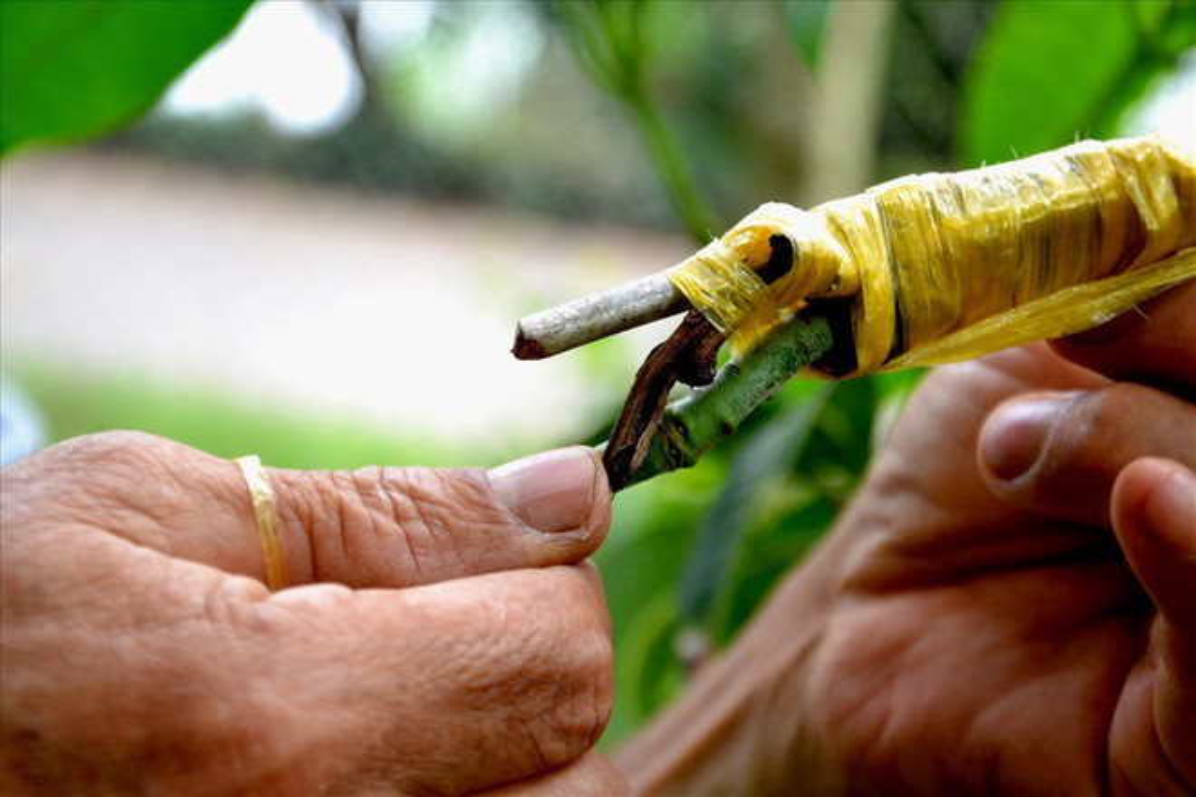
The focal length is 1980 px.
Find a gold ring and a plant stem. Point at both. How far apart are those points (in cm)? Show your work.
Gold ring: at (265, 522), depth ≈ 28.6 cm
Plant stem: at (733, 395), depth ≈ 29.6 cm
Offset in the image plane ≈ 7.1 cm
Depth offset = 29.6 - 28.6 = 1.0 cm
Distance = sqrt(offset in the image plane^2 + depth offset^2) = sqrt(7.1^2 + 1.0^2) = 7.2 cm
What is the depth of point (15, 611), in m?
0.265
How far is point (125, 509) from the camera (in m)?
0.277
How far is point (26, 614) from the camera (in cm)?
26.5
